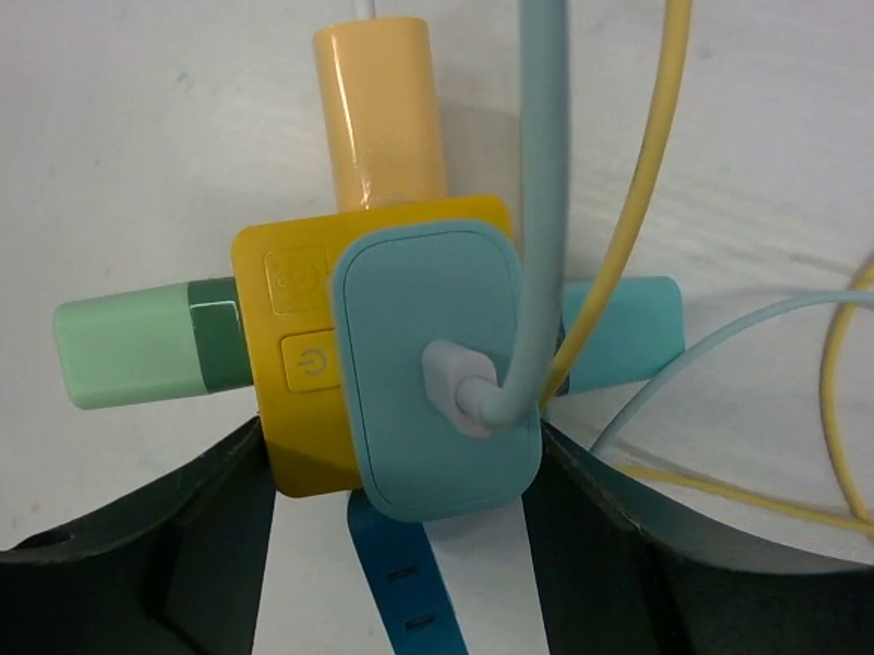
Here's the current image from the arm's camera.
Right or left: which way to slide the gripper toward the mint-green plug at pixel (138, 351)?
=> left
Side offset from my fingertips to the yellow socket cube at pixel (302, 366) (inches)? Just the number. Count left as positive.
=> 0.8
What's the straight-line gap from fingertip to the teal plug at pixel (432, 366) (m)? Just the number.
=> 0.047
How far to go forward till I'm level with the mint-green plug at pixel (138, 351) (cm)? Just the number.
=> 0.6
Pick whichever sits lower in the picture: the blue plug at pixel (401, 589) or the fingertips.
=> the blue plug at pixel (401, 589)
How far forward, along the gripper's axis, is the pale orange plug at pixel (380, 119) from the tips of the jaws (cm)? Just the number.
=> 4.4
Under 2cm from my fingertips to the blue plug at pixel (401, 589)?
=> no
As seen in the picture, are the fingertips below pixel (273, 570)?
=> no
